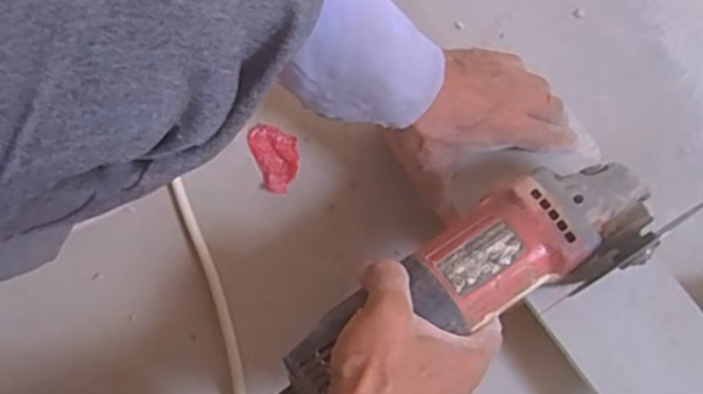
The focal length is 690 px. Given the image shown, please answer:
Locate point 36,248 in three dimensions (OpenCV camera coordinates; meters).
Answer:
(-0.201, 0.033, 0.439)

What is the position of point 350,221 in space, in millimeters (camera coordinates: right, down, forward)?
(-1, 20, 549)

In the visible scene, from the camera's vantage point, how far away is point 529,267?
1.323ft

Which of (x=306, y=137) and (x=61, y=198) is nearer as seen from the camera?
(x=61, y=198)

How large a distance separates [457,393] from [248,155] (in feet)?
0.91

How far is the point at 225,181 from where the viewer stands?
1.818 ft

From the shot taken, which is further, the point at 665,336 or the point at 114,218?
the point at 114,218

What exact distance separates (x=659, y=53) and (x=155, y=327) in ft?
1.61

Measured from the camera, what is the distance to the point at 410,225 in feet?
1.77

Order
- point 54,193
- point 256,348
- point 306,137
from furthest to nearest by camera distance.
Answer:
point 306,137, point 256,348, point 54,193

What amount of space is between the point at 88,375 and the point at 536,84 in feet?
1.28

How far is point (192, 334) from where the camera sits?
1.707 ft

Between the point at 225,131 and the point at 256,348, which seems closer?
the point at 225,131

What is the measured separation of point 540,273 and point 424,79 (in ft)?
0.45

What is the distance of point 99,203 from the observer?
0.32 meters

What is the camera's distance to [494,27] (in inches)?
24.38

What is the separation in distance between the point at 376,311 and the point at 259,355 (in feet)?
0.60

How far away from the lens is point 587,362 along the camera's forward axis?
0.47 meters

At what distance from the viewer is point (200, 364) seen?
1.685 feet

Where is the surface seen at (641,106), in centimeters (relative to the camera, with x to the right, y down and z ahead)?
(24.9, -7.7, 59.1)

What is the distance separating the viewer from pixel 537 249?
0.41 metres

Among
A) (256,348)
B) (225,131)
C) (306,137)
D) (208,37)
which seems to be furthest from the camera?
(306,137)

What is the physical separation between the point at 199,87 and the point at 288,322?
32.0cm
